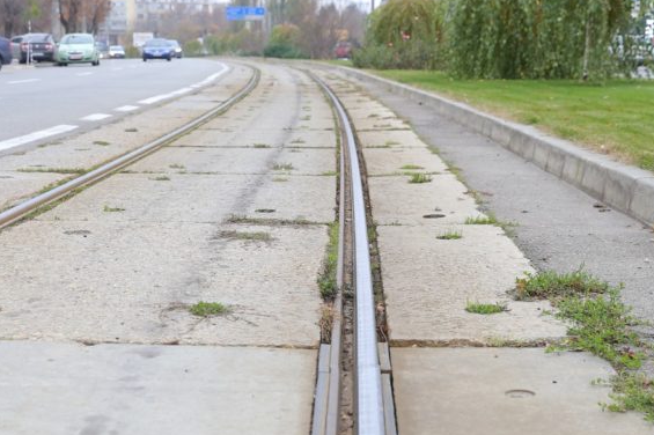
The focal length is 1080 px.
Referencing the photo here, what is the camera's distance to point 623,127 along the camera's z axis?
11569 millimetres

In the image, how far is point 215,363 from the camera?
3832 mm

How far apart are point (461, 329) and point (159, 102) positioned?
15429 millimetres

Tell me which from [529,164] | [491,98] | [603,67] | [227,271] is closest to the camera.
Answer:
[227,271]

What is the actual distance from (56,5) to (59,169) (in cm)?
4505

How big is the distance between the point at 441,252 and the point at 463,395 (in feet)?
8.08

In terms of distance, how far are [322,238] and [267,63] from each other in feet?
174

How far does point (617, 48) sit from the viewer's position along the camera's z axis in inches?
930

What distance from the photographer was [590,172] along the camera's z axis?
28.6 ft

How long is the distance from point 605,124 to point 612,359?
8.46m

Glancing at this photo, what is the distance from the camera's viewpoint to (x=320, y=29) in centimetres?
7302

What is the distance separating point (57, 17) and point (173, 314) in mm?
51211

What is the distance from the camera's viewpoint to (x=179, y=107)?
60.0 ft

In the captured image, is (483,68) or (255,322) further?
(483,68)

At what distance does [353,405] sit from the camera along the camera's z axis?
11.3ft

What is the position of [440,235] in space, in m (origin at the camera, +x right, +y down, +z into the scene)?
(0.69, 0.11, 6.59)

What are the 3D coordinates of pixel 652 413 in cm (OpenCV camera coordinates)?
(104, 63, 347)

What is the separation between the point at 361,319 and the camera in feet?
14.2

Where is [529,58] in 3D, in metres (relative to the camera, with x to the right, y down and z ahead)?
(4.66, -3.66, 25.03)

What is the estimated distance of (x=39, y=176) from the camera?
873cm

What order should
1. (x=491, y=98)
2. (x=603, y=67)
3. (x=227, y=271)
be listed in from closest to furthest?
(x=227, y=271), (x=491, y=98), (x=603, y=67)

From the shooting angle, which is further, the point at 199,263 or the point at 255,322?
the point at 199,263
